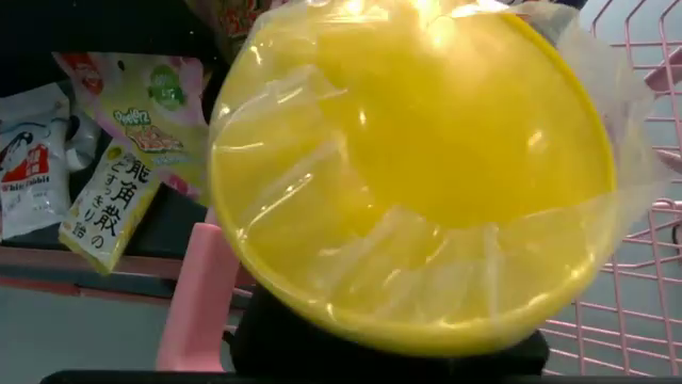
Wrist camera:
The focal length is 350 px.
Tell me if the point at <67, 152> is farther away than the point at <95, 288>.
(A) No
(B) Yes
(A)

Which one is less deep in the scene, the point at <131, 84> or the point at <163, 211>?
(A) the point at <163, 211>
(B) the point at <131, 84>
(B)

Report the depth value at the point at <31, 306>.
(A) 194.3 centimetres
(B) 106.7 centimetres
(C) 645.3 centimetres
(D) 354.1 centimetres
(B)

